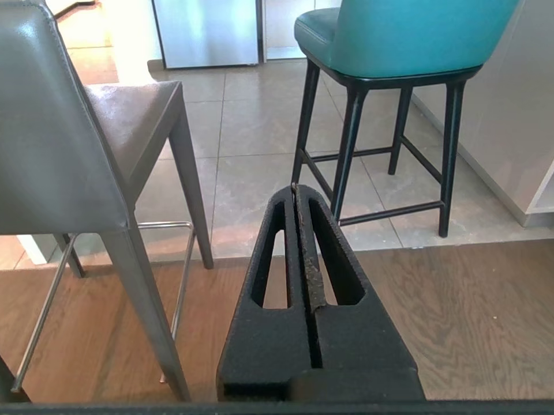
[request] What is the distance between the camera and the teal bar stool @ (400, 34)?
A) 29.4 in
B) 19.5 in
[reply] A)
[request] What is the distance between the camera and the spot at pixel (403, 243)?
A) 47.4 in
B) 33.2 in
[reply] A)
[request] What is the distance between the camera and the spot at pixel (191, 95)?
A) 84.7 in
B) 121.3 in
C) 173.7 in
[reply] A)
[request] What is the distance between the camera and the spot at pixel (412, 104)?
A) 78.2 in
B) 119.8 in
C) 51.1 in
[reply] A)
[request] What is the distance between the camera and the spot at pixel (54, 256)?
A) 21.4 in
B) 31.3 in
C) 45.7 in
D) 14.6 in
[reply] C)
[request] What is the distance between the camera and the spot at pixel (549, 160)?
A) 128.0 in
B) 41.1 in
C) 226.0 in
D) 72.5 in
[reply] B)
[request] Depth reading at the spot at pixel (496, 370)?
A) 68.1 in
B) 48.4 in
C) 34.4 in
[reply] C)
